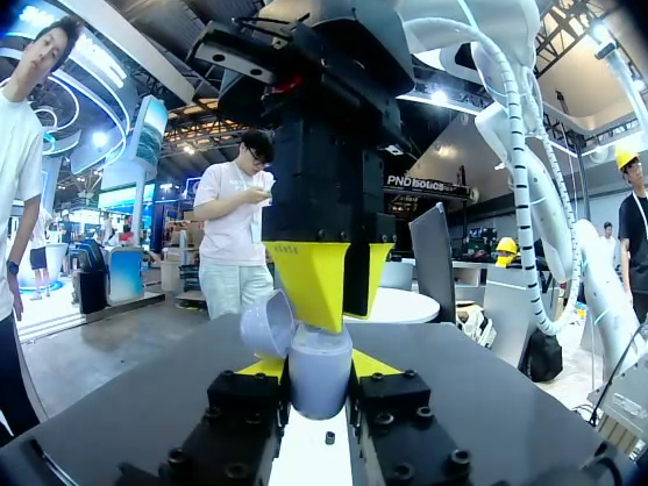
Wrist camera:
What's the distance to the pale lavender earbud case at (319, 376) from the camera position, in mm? 83 millimeters
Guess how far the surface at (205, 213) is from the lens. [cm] 104.9 centimeters
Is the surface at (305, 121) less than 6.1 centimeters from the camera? no
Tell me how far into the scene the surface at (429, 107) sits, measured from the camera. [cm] 402.4 centimeters
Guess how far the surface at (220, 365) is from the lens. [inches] 13.7 inches
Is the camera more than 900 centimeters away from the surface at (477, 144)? no
